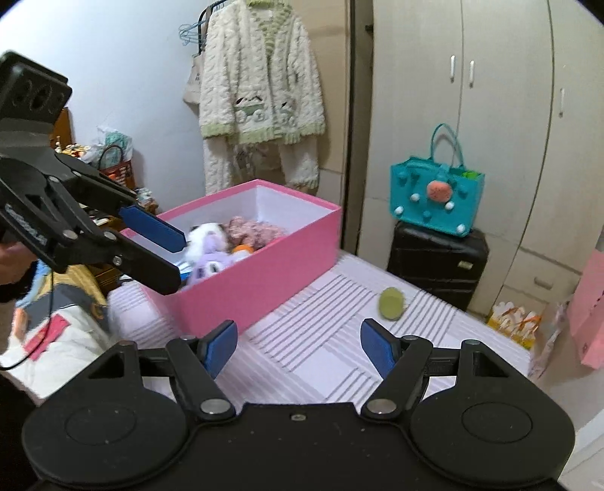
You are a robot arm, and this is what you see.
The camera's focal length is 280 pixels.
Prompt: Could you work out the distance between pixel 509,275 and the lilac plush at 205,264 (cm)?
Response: 116.5 centimeters

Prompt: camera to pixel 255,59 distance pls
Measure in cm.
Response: 87.4 centimeters

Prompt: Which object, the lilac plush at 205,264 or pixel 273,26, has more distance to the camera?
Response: pixel 273,26

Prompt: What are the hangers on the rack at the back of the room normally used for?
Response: They are normally used for hanging clothes.

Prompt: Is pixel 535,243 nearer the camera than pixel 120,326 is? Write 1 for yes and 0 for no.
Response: 0

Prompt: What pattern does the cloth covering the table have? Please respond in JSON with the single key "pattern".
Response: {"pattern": "stripes"}

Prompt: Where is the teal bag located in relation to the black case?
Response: The teal bag is on top of the black case.

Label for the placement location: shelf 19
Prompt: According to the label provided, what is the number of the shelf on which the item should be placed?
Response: Shelf 19

